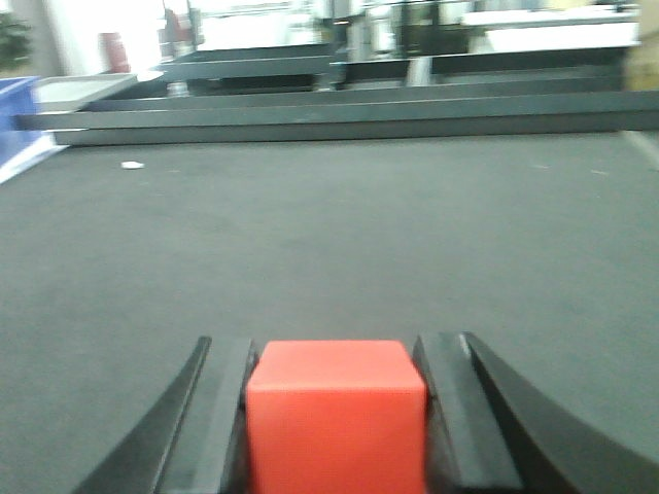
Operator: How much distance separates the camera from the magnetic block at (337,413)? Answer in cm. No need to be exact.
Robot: 10
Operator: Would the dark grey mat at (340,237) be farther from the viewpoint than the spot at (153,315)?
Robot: yes
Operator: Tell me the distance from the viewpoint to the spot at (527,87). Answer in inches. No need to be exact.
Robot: 45
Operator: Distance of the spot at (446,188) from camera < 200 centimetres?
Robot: yes
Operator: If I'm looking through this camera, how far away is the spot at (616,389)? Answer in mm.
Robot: 438
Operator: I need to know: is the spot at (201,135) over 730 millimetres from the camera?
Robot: yes
